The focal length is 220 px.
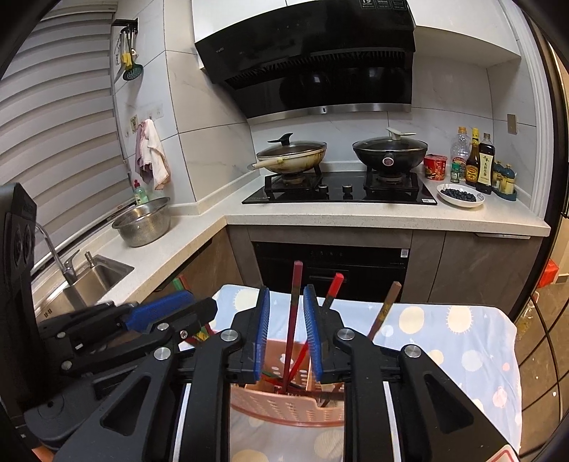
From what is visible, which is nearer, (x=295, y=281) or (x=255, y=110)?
(x=295, y=281)

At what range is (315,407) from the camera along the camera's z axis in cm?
17.1

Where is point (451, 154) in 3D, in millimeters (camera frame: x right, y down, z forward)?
(874, -448, 860)

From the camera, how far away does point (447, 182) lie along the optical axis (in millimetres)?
811

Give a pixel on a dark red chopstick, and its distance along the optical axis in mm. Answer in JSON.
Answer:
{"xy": [293, 313], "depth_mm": 192}

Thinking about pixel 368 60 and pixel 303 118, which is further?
pixel 303 118

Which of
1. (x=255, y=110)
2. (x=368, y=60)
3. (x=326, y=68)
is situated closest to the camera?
(x=368, y=60)

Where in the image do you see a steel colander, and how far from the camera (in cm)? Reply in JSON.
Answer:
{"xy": [142, 222], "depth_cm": 67.1}

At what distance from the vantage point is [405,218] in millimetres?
594

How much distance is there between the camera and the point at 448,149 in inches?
33.97

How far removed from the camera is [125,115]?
757 millimetres

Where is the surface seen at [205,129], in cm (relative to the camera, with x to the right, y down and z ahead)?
(-36.5, -49.2, 86.1)

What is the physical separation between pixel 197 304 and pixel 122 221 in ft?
2.864

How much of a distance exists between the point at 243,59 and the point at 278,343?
1.009 m

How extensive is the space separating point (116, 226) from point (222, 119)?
710mm

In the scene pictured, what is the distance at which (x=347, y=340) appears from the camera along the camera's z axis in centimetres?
7.6

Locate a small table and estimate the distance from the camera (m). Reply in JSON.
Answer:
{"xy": [462, 341], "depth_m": 0.275}

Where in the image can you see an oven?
(330,269)

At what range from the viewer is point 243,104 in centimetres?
101.9

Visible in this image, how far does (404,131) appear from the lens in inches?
36.33

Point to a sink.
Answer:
[92,281]

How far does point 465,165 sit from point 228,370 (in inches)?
46.60
